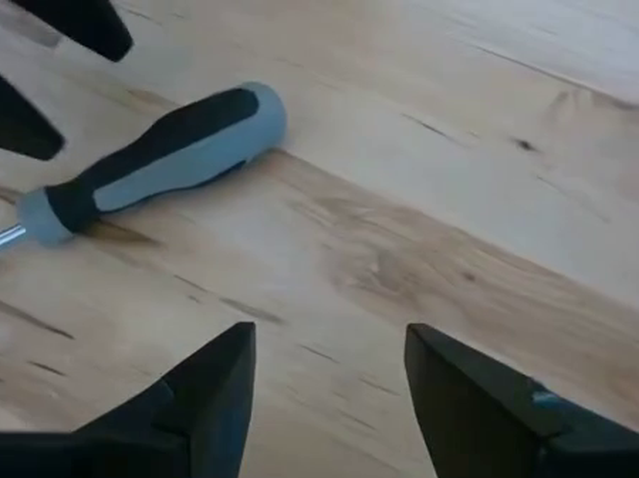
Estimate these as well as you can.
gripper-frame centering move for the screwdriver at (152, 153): 6 centimeters to the left; 3 centimeters up
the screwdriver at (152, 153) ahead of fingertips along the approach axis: 7 centimeters
